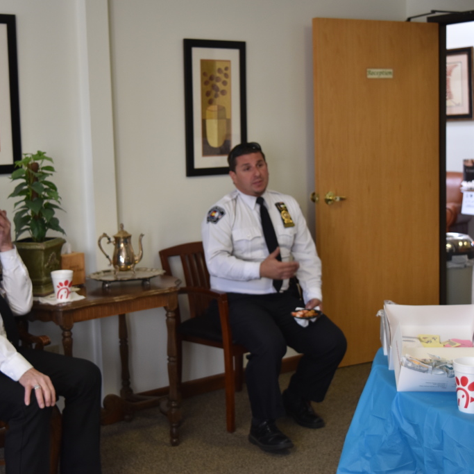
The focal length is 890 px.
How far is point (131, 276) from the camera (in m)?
4.07
